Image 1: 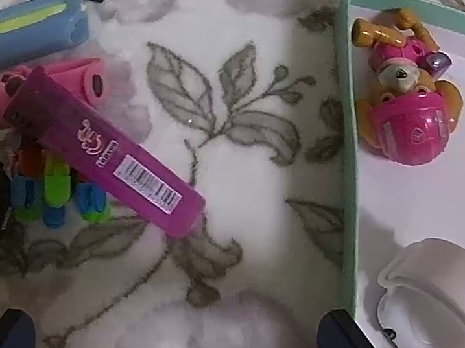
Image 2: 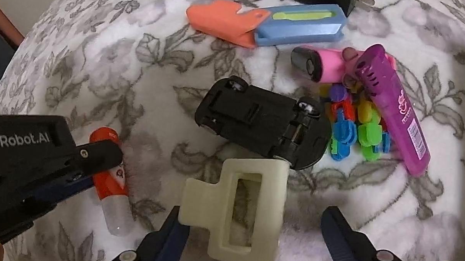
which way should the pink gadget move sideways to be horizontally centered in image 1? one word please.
right
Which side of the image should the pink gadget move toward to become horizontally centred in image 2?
left
